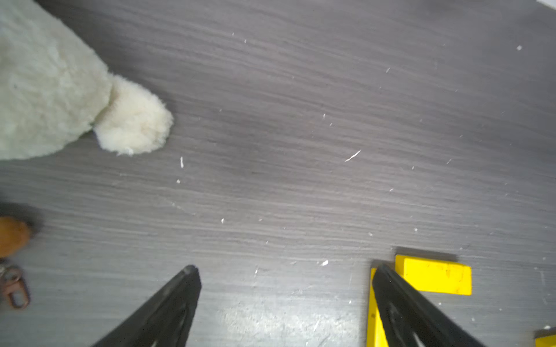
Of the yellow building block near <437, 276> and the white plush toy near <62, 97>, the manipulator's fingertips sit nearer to the white plush toy.
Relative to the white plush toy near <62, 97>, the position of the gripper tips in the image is lower.
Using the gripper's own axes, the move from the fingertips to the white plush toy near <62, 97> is 0.143 m left, 0.070 m up and 0.070 m forward.
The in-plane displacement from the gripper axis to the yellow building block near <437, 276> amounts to 0.172 m right and 0.108 m down.
